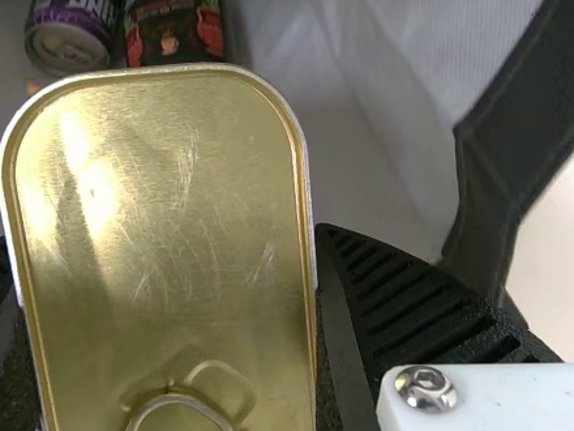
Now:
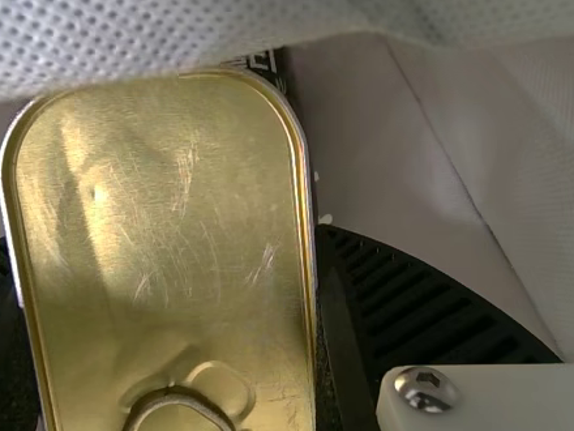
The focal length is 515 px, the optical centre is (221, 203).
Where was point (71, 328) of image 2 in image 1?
moved
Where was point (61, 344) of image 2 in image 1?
moved
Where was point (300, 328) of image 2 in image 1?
moved
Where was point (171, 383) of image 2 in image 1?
moved
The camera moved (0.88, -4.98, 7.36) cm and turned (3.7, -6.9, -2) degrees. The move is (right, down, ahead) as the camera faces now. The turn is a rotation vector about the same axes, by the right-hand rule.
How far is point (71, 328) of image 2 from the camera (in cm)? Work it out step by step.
Match in image 1: it moved, so can't triangulate
Estimated depth: about 9.3 cm
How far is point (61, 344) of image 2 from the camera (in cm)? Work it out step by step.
Match in image 1: it moved, so can't triangulate
Estimated depth: about 9.3 cm
